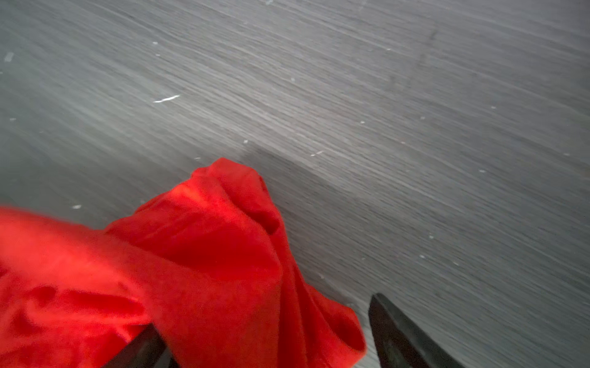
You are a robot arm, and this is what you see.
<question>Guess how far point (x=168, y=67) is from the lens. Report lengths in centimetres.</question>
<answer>18.7</answer>
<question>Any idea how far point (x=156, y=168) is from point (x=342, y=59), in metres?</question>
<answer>0.177</answer>
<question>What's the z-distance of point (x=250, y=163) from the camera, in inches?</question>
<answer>6.5</answer>
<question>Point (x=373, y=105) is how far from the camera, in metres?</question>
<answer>0.162</answer>
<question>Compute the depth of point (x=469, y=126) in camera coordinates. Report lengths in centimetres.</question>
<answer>15.3</answer>
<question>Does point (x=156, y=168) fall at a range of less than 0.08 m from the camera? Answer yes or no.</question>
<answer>No.</answer>
